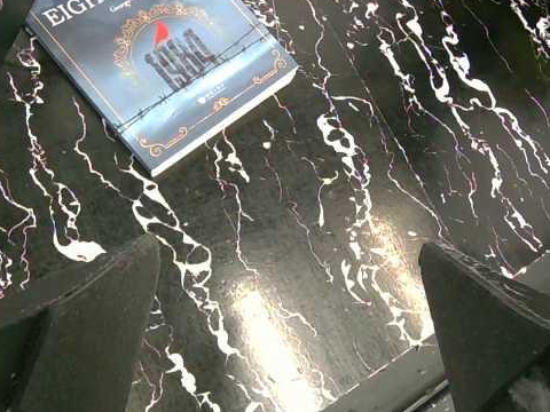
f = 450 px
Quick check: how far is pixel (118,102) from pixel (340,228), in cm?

19.4 centimetres.

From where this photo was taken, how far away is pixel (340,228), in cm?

36.0 centimetres.

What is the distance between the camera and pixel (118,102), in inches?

13.0 inches.

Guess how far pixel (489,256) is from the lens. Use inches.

15.1 inches.

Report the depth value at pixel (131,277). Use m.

0.124 metres.

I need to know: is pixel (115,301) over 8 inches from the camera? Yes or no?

No.

